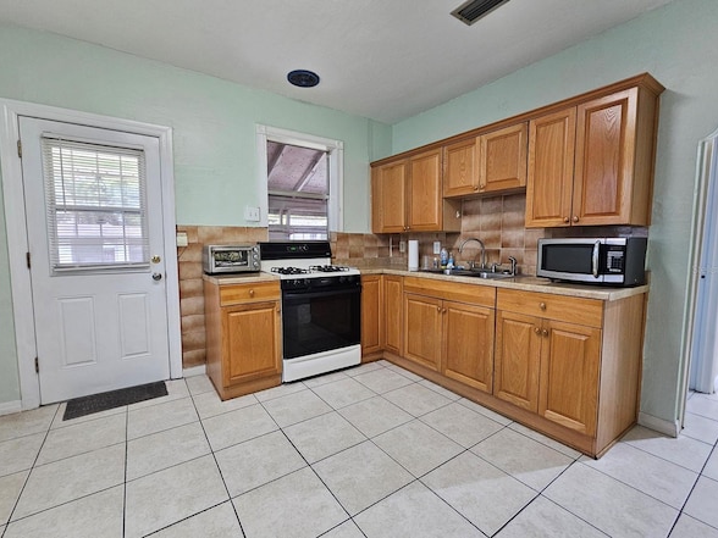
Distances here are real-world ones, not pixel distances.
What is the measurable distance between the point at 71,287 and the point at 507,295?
10.3ft

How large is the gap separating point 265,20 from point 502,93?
2.01 m

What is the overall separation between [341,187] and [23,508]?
3.25m

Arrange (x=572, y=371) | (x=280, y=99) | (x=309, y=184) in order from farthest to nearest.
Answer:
(x=309, y=184) > (x=280, y=99) > (x=572, y=371)

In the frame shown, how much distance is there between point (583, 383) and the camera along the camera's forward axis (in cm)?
186

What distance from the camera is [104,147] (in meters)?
2.40

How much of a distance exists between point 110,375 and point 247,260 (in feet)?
4.57

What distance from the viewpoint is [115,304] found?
8.22 ft

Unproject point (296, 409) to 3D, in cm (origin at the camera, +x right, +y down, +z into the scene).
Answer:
(-46, 102, 232)

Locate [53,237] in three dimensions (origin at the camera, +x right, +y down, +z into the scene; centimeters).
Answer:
(-222, -23, 227)

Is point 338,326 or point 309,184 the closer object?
point 338,326

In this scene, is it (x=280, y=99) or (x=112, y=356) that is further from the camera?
(x=280, y=99)

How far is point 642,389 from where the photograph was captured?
2.15m

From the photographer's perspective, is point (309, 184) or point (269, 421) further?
point (309, 184)

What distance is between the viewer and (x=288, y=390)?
261 centimetres

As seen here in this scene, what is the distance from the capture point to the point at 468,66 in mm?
2659

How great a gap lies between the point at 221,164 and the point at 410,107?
206 centimetres

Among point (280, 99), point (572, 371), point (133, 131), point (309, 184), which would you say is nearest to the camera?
point (572, 371)

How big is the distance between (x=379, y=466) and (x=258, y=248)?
194 centimetres

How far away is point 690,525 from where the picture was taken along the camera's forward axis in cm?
141

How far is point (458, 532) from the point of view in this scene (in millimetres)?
1349

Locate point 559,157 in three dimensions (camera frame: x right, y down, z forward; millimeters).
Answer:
(1331, -739, 2181)

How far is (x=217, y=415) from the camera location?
7.31 feet
